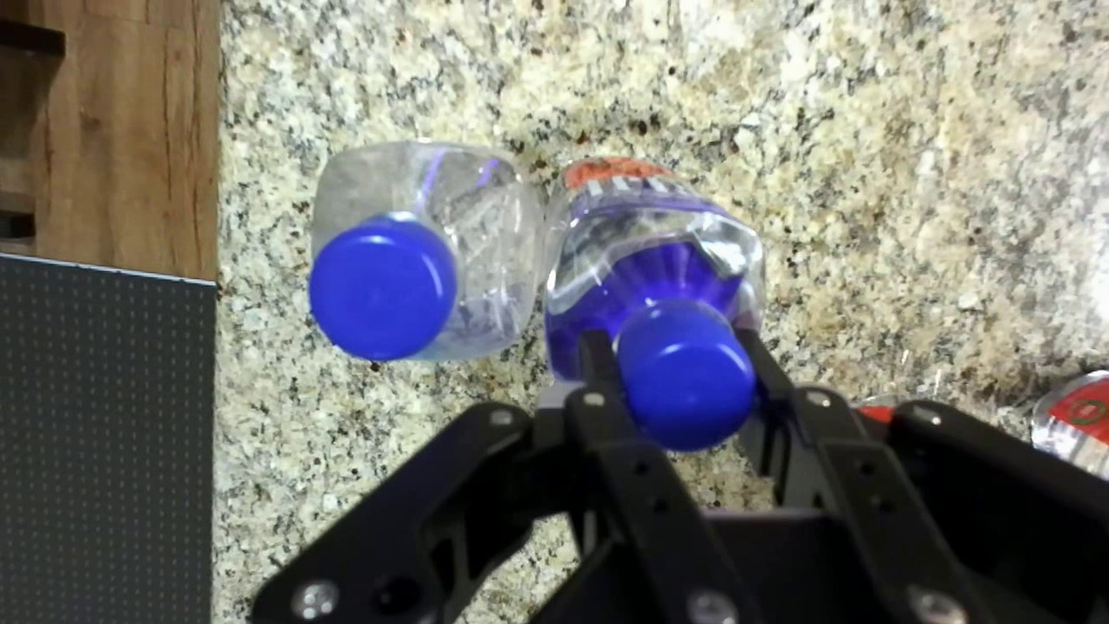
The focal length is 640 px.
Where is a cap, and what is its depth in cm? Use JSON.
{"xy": [383, 282], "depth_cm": 12.7}
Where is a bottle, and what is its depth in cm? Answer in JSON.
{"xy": [656, 278], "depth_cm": 16.8}
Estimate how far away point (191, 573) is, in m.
1.338
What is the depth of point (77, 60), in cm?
109.0
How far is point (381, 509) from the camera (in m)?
0.094
